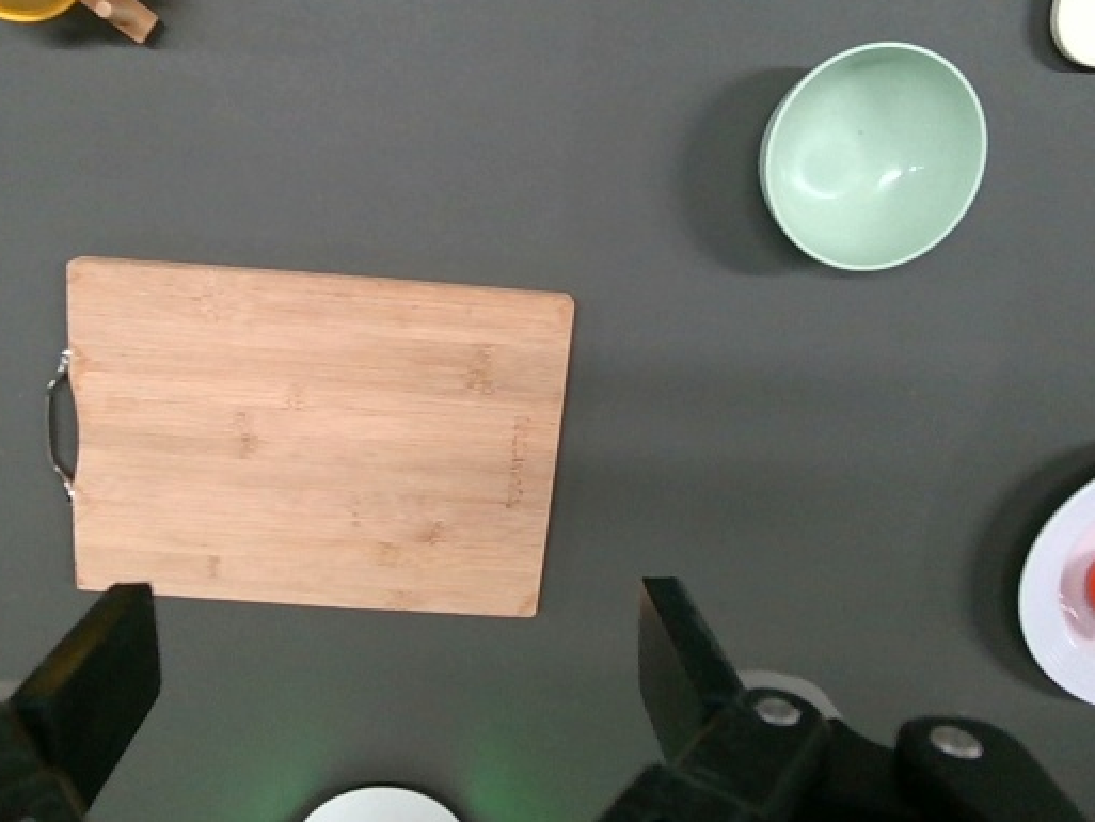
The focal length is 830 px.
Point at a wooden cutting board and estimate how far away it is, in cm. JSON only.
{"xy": [306, 438], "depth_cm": 56.7}
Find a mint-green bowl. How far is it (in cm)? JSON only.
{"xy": [876, 146], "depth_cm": 53.7}
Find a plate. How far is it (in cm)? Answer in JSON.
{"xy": [1078, 652], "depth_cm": 62.0}
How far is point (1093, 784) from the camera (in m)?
0.670
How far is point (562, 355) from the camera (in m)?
0.558
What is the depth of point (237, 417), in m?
0.562
